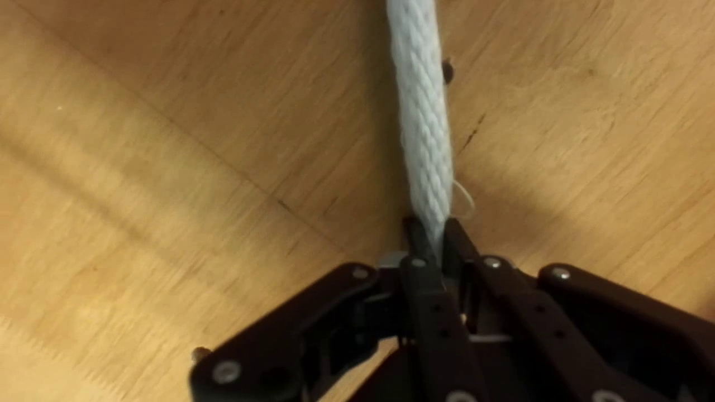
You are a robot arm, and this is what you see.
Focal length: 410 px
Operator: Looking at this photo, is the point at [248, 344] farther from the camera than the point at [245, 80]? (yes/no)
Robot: No
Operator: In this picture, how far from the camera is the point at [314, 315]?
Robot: 0.101 m
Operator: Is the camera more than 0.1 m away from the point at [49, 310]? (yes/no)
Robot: Yes
